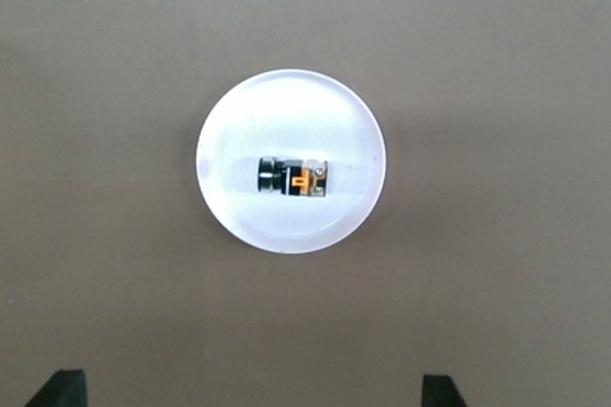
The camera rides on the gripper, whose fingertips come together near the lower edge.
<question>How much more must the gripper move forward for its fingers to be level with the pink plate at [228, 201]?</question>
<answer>42.2cm.</answer>
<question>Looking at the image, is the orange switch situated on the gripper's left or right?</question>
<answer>Right.</answer>
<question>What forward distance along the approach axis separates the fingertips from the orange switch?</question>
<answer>38.7cm.</answer>
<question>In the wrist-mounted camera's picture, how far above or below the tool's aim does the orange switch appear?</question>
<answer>Up by 1.8cm.</answer>
